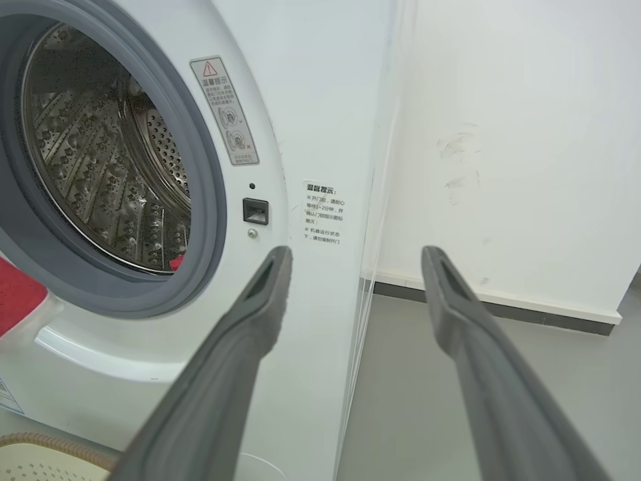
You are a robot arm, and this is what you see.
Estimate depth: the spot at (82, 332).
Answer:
Roughly 45.2 centimeters.
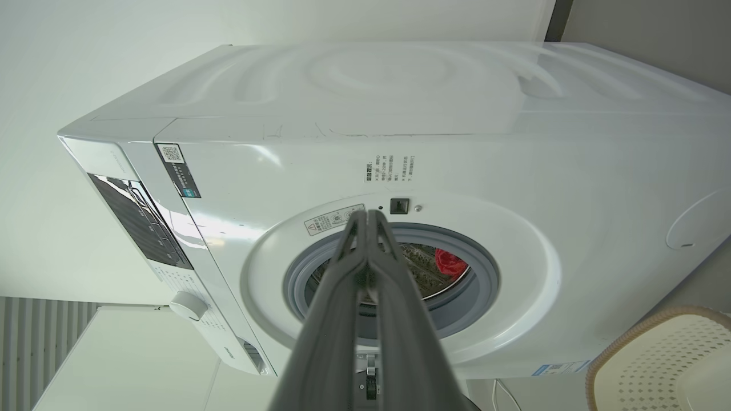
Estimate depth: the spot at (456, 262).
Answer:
Roughly 63.9 centimeters.
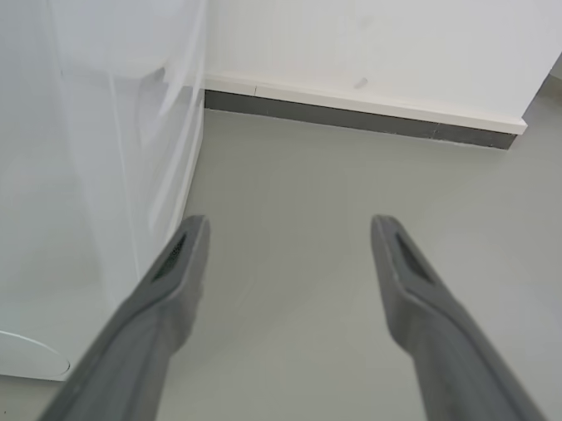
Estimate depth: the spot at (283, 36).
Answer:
Roughly 77.2 centimeters.
